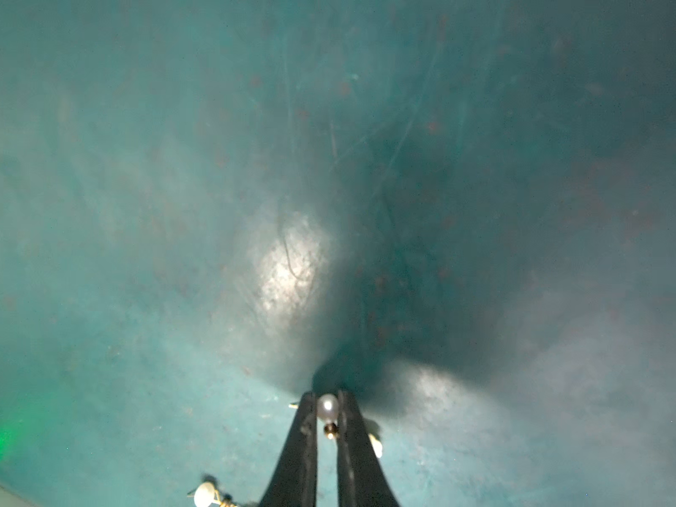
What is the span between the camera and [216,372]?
4.00 inches

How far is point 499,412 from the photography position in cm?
9.1

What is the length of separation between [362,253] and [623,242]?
2.42 inches

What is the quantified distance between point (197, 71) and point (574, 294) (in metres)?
0.111

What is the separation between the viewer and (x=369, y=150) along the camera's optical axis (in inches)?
2.84

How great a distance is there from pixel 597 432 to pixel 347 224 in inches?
3.65

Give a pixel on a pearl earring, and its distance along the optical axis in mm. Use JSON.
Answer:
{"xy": [328, 405], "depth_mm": 92}

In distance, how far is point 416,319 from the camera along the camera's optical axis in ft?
0.278

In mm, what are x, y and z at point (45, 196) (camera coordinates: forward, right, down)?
(88, -98, -18)

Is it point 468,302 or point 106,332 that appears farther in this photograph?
point 106,332

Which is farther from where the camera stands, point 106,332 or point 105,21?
point 106,332

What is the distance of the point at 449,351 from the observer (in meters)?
0.087

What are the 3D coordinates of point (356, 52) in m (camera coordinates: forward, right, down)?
(0.066, 0.004, -0.044)

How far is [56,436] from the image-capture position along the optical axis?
12.8 cm

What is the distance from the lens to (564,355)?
0.083m

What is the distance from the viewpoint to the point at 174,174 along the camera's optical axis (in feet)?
0.263

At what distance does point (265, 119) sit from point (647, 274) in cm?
10.1
